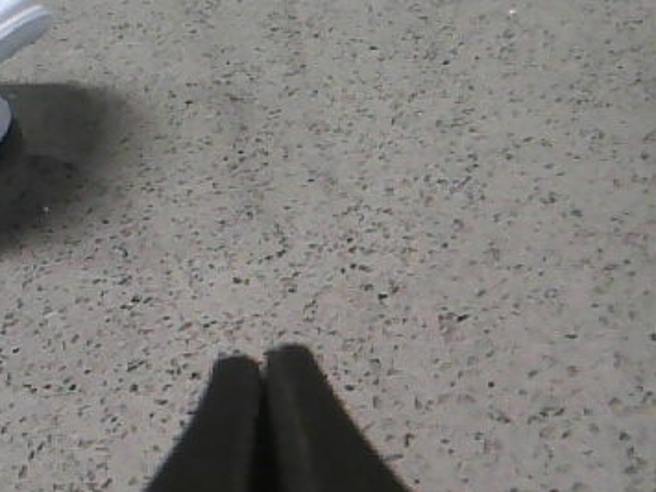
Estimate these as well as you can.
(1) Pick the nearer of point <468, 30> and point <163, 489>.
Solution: Point <163, 489>
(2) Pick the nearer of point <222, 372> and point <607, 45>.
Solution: Point <222, 372>
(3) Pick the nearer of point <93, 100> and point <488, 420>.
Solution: Point <488, 420>
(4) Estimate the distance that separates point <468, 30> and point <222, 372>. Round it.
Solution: 25 cm
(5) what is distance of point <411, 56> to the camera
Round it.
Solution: 33 cm
